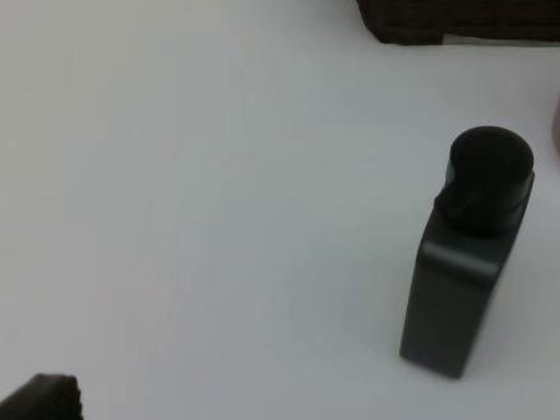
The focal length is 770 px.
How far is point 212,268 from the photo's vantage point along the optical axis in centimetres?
41.8

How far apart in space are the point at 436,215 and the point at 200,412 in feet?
0.509

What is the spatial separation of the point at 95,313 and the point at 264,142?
0.464ft

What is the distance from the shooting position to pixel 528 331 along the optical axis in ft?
1.281

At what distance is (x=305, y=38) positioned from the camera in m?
0.515

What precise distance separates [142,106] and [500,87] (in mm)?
225

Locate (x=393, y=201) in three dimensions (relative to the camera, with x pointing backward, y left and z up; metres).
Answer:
(-0.439, -0.065, 0.005)

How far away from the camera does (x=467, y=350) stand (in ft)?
1.132

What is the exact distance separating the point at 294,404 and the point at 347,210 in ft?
0.383

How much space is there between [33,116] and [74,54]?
5.6cm

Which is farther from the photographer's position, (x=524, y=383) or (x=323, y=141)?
(x=323, y=141)

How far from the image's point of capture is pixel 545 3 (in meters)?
0.468

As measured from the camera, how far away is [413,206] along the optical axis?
43.7 centimetres

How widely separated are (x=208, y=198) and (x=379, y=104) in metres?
0.125

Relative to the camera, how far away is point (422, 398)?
0.373 metres

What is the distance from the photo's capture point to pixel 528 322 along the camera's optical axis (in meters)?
0.393

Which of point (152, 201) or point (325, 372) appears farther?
point (152, 201)

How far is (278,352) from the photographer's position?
15.33 inches

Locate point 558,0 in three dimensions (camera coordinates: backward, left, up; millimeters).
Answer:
(-464, -168, 127)

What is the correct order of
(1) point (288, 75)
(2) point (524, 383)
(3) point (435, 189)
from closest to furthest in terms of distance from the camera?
(2) point (524, 383), (3) point (435, 189), (1) point (288, 75)

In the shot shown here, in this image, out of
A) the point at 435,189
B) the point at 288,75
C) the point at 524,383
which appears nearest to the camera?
the point at 524,383

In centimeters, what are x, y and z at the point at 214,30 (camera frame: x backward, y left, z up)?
(-52.1, 4.3, 12.1)
